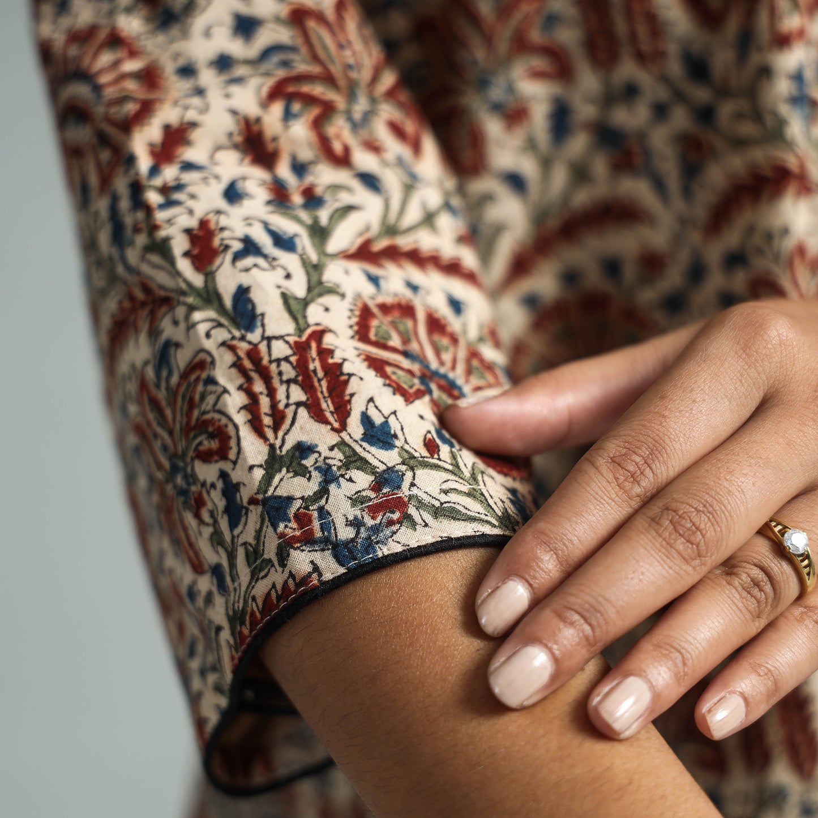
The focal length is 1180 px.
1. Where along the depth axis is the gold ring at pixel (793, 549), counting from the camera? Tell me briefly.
The camera is separated from the gold ring at pixel (793, 549) by 26.8 cm.
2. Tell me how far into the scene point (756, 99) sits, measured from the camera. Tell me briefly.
The depth of point (756, 99) is 33.2 cm.
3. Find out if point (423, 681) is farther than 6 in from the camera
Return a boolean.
true
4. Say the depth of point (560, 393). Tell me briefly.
From the lens, point (560, 393) is about 28.7 cm away.
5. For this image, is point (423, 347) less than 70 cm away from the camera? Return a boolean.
true
